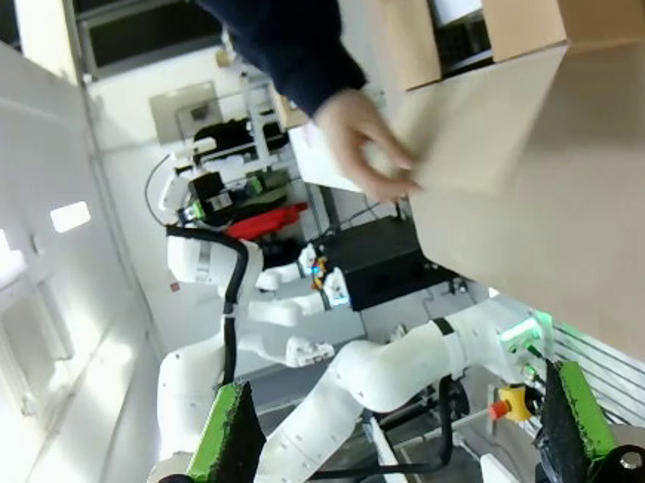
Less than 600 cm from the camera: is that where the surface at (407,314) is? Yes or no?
yes
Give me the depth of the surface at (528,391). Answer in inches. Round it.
Depth: 41 in.
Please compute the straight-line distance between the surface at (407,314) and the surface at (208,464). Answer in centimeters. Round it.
358 cm or so.
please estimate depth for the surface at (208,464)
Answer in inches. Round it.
Somewhere near 4 in.
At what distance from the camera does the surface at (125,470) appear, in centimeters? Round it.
It's 369 cm away.
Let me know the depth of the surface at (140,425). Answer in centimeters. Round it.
The surface at (140,425) sits about 440 cm away.
